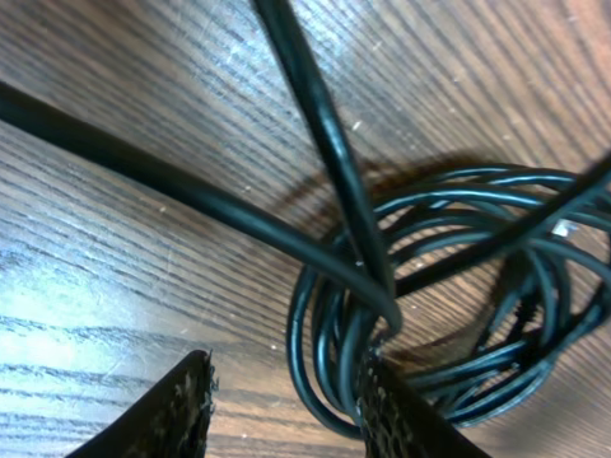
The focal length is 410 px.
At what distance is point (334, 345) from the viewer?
135 mm

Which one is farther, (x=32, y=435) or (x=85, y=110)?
(x=32, y=435)

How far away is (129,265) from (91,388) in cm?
4.5

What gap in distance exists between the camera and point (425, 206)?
0.136 metres

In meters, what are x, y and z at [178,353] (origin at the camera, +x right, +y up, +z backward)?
(-0.042, -0.041, -0.134)

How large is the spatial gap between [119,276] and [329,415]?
3.49 inches

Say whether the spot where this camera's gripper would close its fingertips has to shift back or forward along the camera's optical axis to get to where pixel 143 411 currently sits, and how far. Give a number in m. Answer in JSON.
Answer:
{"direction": "back", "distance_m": 0.031}

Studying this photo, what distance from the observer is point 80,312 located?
118mm

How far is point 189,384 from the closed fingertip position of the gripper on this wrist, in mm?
27

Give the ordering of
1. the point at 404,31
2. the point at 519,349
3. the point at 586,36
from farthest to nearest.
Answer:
the point at 519,349
the point at 586,36
the point at 404,31

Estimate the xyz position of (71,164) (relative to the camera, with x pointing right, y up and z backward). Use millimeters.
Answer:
(-60, 16, -103)

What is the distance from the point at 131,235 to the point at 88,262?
1.4cm

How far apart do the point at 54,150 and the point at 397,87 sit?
97 millimetres

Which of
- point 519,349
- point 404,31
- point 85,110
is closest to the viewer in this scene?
point 85,110

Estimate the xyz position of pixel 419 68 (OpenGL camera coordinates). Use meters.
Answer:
(0.034, 0.049, -0.126)

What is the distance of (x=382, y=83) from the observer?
4.86 inches

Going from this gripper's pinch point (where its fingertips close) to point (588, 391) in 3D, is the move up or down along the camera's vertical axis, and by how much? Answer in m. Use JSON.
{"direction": "down", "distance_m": 0.056}

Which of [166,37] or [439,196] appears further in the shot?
[439,196]

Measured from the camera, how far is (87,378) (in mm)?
126

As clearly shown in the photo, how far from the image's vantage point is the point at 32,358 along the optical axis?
118mm

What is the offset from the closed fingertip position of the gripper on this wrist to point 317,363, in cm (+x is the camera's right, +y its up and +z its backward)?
(0.8, -1.0, -4.0)

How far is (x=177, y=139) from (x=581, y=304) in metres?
0.192

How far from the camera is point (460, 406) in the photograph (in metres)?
0.171

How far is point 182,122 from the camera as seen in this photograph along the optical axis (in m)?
0.109

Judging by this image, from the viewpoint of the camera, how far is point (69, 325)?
0.118 metres

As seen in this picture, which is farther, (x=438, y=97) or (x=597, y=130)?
(x=597, y=130)

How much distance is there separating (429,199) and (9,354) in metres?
0.134
